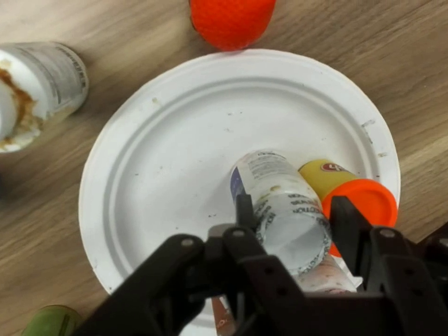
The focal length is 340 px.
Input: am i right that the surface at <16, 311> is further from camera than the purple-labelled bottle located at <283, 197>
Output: yes
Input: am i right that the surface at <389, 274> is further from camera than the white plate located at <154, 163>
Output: no
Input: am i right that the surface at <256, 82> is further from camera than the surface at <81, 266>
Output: no
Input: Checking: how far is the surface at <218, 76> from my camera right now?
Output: Seen from the camera, the surface at <218, 76> lies at a depth of 19.6 centimetres.
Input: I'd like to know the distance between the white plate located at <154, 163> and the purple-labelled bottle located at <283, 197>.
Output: Measured in 3D, the distance from the white plate located at <154, 163> to the purple-labelled bottle located at <283, 197> is 10.2 centimetres.
